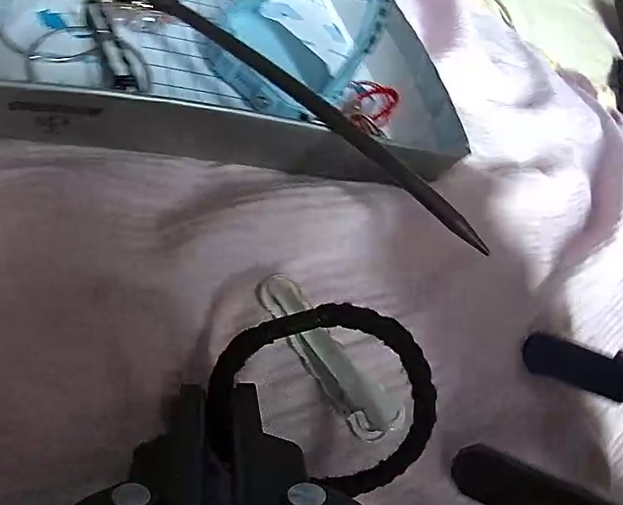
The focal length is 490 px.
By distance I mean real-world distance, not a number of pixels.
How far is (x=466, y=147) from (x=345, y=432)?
13.1cm

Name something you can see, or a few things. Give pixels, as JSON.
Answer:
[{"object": "black braided hair tie", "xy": [416, 374]}]

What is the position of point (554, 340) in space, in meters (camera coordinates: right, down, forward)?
(0.106, 0.035, 0.189)

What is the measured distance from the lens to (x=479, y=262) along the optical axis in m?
0.201

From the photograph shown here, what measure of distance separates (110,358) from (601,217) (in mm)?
347

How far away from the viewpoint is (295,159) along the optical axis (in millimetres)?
158

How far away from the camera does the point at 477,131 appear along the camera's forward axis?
275 mm

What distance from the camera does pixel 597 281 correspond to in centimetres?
26.4

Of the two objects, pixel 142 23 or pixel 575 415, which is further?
pixel 575 415

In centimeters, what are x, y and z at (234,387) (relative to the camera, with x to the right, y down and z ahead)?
(-1.8, 3.3, 11.5)

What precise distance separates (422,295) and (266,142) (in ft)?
0.248

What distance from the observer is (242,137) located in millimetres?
142

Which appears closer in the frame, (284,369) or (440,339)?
(284,369)

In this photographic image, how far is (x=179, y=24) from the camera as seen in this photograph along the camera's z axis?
177mm

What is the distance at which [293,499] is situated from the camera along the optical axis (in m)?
0.075

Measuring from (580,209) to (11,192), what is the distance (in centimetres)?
33.7

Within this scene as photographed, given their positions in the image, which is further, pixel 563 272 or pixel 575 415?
pixel 563 272

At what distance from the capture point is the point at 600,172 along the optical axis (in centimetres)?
37.5
